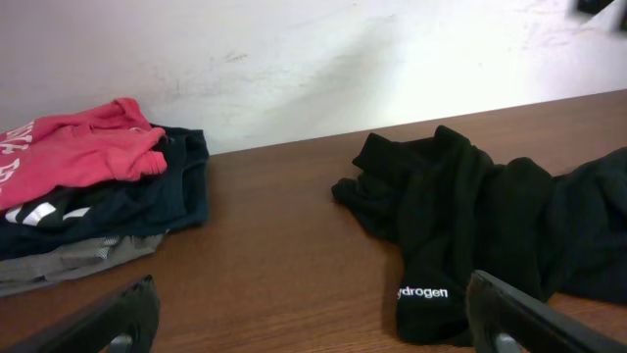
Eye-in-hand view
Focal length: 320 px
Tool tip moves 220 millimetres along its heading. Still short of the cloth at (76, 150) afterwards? Yes.
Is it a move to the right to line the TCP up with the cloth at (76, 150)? No.
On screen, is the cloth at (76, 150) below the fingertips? No.
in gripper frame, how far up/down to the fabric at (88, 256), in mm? 160 millimetres down.
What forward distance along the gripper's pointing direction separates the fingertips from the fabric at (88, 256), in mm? Approx. 203 millimetres.
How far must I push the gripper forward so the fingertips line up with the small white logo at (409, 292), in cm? Approx. 14.0 centimetres.
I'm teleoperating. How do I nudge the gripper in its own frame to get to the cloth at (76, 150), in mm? 287 millimetres left; 66 millimetres down; 284 millimetres forward.
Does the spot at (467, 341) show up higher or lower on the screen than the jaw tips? Lower.
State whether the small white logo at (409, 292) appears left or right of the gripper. Right.
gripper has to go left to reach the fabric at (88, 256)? Yes.
